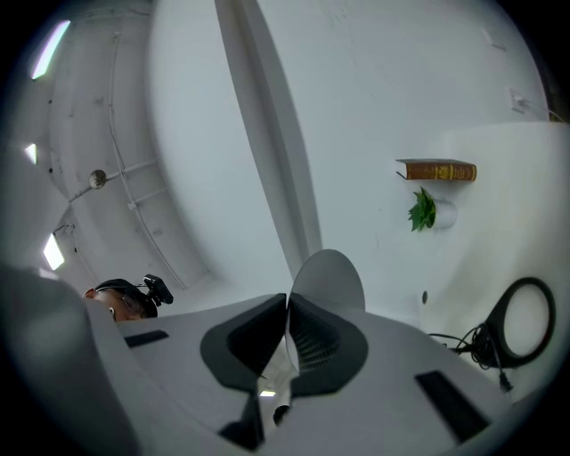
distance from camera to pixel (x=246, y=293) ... 1.283 m
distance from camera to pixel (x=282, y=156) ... 0.603 m
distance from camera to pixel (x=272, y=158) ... 0.596 m
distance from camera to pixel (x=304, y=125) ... 0.480 m
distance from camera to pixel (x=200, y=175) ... 0.731 m
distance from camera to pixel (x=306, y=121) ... 0.467 m
